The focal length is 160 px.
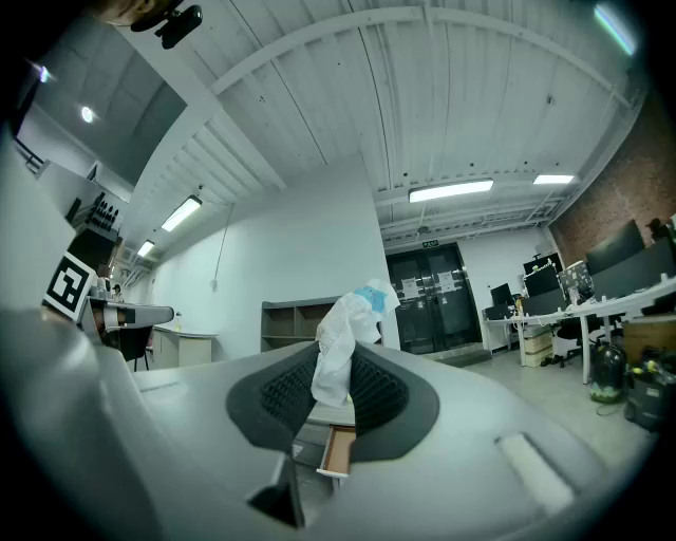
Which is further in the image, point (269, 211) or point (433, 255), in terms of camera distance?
point (433, 255)

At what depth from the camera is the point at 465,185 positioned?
57.73 inches

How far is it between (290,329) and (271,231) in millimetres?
989

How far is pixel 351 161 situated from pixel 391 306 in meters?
1.883

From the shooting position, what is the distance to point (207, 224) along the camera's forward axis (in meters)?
2.193

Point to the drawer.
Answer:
(336, 449)

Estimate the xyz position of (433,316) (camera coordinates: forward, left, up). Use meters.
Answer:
(3.050, -2.025, -1.061)

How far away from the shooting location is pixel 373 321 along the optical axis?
4.39 inches

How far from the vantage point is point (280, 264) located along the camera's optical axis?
4.533 ft

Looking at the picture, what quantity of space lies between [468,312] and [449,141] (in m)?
3.207

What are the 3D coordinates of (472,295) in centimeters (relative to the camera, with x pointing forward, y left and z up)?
(280.2, -285.5, -60.7)

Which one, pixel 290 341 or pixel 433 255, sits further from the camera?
pixel 433 255

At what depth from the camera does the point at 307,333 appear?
110.2cm

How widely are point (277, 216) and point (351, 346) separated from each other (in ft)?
5.791

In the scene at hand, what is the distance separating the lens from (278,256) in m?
1.421

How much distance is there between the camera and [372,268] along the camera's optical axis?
3.656 ft

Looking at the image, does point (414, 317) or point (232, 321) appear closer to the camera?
point (232, 321)

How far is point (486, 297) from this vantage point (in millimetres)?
2655
